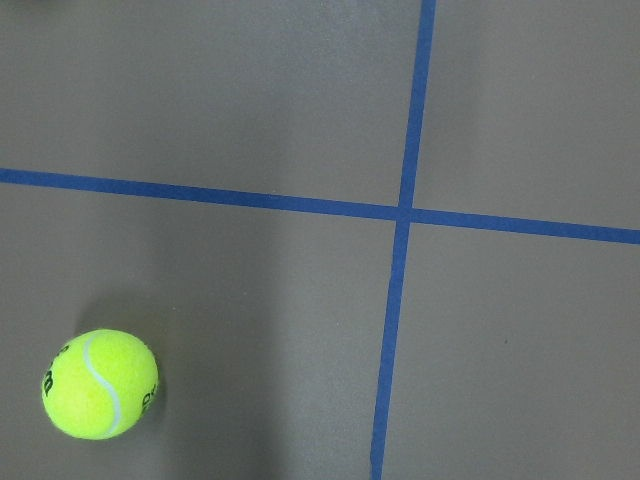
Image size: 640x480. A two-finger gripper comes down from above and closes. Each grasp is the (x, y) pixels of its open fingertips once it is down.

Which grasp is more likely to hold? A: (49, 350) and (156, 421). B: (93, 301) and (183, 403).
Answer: A

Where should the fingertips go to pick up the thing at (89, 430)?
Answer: [[63, 326], [151, 428]]

